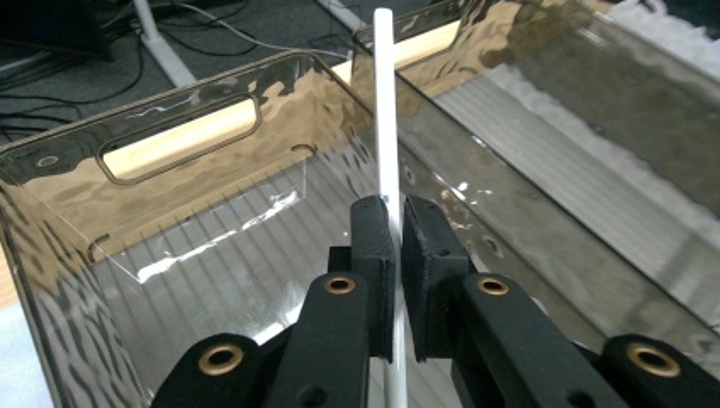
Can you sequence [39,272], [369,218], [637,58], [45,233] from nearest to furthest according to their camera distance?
[369,218] < [39,272] < [45,233] < [637,58]

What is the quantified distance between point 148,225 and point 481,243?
0.606 feet

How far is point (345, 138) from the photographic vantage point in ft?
0.730

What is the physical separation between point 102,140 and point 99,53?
1497mm

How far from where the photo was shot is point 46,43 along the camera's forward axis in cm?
124.4

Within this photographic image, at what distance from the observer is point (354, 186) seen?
242mm

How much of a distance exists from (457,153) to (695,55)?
0.342 metres

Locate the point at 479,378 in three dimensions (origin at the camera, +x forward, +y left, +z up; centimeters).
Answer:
(6.7, -2.2, -3.2)

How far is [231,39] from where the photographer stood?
1.470 meters

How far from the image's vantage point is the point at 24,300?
0.368ft

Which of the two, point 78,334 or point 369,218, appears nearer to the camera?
point 369,218

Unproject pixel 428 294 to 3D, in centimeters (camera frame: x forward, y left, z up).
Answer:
(7.8, -1.5, -1.9)

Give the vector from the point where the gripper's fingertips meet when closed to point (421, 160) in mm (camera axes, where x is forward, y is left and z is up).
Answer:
(56, -19, 27)

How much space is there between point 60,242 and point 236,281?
0.083 metres

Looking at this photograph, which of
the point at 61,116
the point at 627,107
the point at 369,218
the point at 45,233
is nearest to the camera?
the point at 369,218

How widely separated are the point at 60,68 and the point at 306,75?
1.551 meters

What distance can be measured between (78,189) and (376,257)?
17.5 cm

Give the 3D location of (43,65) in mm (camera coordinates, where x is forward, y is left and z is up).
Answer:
(1297, 1123, 492)

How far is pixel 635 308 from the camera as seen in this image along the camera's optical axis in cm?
15.8

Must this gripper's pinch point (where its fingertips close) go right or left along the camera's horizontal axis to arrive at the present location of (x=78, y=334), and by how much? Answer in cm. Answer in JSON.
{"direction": "left", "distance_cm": 11.2}

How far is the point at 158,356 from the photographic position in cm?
18.0

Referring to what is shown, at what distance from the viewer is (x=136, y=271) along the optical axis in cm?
20.1

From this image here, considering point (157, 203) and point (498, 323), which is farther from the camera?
point (157, 203)

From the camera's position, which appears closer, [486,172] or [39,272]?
[39,272]

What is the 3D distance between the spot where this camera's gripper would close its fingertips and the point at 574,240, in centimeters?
10.3

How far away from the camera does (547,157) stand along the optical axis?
28.9cm

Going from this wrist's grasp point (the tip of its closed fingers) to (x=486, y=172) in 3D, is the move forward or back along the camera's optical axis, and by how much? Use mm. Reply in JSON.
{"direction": "forward", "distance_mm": 76}
